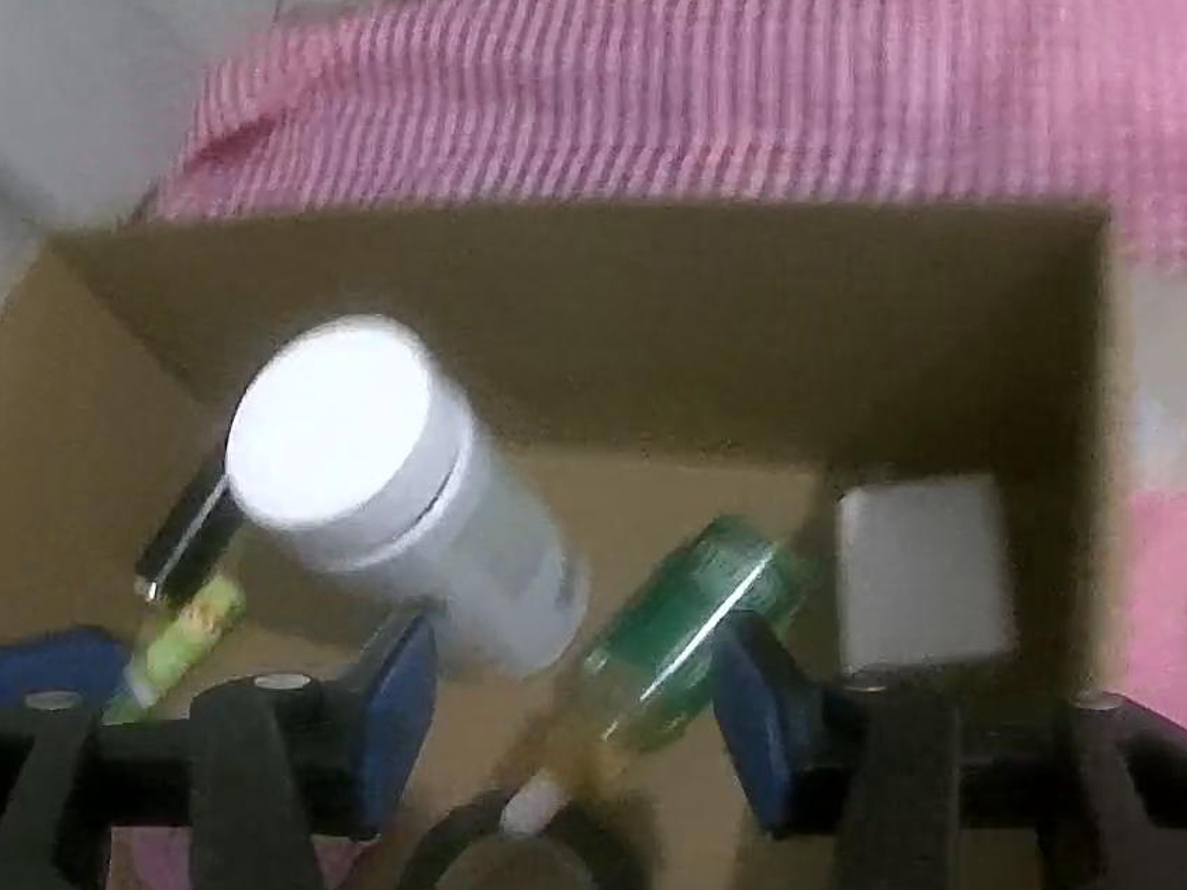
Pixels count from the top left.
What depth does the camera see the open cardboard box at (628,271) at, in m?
Roughly 0.232 meters
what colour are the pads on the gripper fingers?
dark blue
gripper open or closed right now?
open
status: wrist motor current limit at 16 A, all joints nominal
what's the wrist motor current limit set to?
The wrist motor current limit is 16 A.
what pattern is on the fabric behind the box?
It has thin pink and pale stripes.
